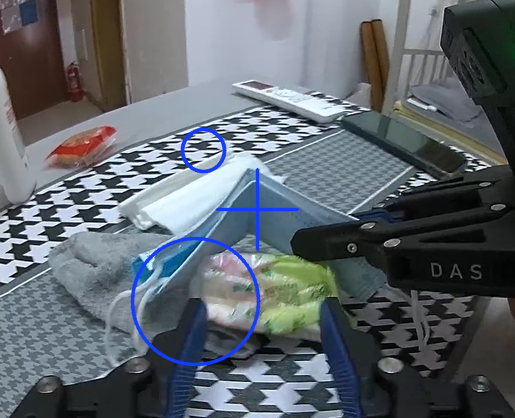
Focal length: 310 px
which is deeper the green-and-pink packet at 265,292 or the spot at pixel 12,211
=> Of the green-and-pink packet at 265,292 and the spot at pixel 12,211, the more remote from the camera is the spot at pixel 12,211.
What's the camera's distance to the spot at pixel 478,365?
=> The spot at pixel 478,365 appears at a camera distance of 0.14 m.
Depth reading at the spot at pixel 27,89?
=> From the viewpoint of this photo, the spot at pixel 27,89 is 2.62 m away.
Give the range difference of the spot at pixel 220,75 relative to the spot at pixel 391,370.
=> Subtracting the depth of the spot at pixel 391,370 from that of the spot at pixel 220,75 gives 1.32 m.
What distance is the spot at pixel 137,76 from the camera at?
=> Along the camera's viewing axis, the spot at pixel 137,76 is 1.71 m out.
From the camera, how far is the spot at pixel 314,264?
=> The spot at pixel 314,264 is at a depth of 0.16 m.
